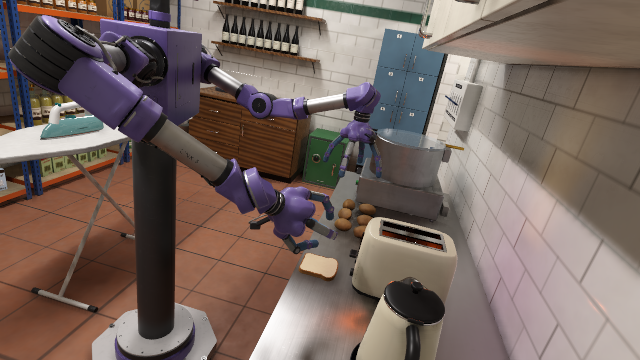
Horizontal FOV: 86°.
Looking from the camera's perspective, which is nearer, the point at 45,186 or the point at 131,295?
the point at 131,295

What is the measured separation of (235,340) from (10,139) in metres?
1.337

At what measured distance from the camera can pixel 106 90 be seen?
560 millimetres

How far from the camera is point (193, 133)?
3738 mm

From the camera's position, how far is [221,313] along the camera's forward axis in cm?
189.5

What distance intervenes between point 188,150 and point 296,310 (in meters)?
0.503

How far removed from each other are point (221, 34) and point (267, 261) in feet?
9.240

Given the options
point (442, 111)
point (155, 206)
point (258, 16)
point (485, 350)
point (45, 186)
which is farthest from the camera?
point (258, 16)

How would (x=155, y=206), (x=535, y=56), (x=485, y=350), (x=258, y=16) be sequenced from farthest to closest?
(x=258, y=16), (x=155, y=206), (x=485, y=350), (x=535, y=56)

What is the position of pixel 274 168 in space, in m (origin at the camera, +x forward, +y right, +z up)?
(3.665, -0.484, 0.122)

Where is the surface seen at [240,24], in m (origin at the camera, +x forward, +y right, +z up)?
(3.859, -0.891, 1.742)

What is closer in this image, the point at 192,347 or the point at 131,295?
the point at 192,347

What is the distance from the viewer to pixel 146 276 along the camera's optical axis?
1386mm

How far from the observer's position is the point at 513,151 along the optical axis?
1147mm

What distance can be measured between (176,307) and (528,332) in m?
1.518

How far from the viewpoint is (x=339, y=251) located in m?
1.189

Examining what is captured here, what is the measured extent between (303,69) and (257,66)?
0.549m

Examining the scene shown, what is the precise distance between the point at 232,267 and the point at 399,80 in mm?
2384

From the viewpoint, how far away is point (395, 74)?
3424 mm

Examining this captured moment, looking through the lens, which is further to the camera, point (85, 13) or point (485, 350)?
point (85, 13)

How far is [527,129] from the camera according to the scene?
1077 millimetres

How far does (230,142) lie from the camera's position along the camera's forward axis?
3.678 meters

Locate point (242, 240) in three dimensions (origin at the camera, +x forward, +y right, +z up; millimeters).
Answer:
(2593, -583, -455)
